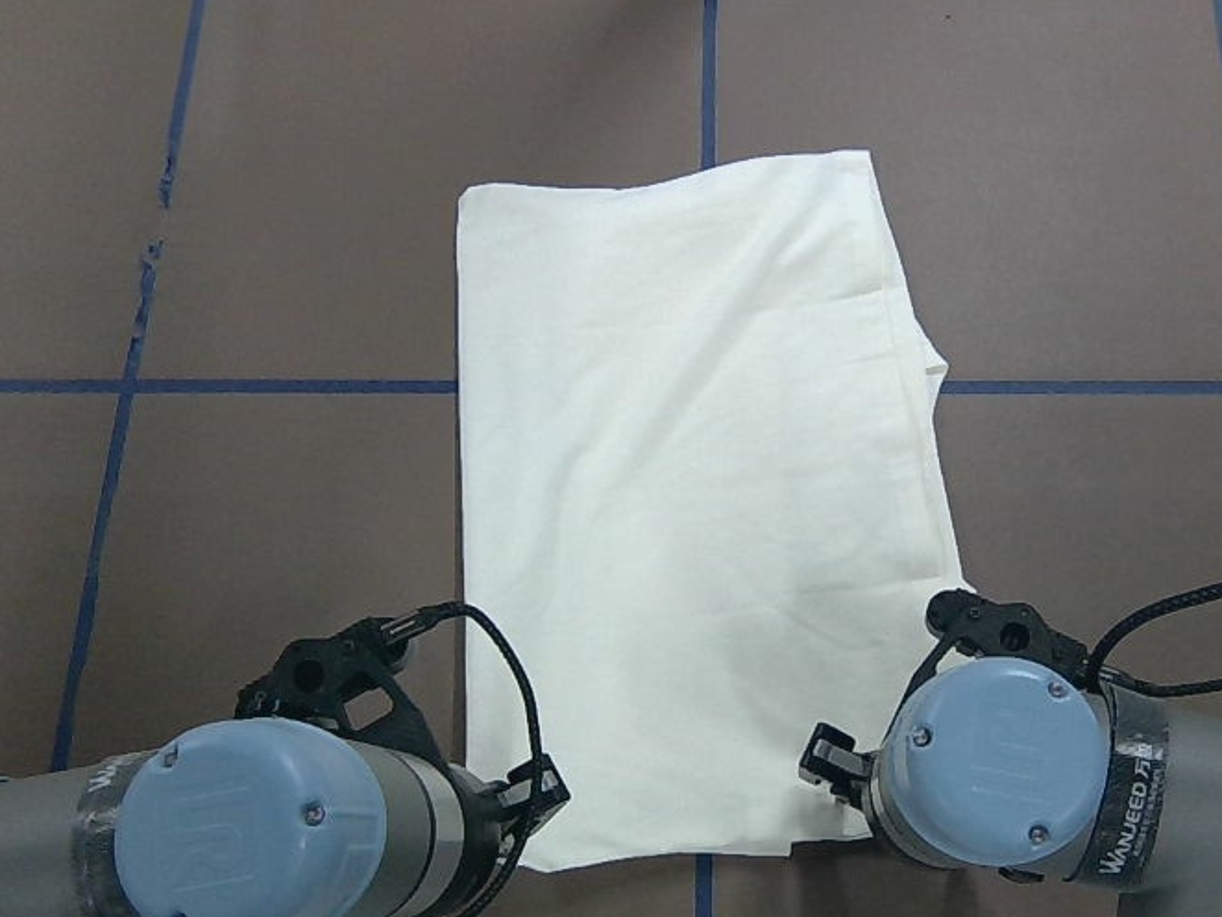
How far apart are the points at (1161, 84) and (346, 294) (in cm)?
63.5
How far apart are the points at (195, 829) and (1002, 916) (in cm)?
50.7
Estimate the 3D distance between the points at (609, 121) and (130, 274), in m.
0.366
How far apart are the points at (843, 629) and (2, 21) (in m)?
0.812
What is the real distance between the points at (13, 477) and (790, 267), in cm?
54.8
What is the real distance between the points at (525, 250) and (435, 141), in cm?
13.4
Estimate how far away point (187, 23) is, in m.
1.008
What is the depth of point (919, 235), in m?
0.941
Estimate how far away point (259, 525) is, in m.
0.858
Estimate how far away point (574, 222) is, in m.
0.918
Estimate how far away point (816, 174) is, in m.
0.948
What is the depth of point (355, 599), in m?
0.848
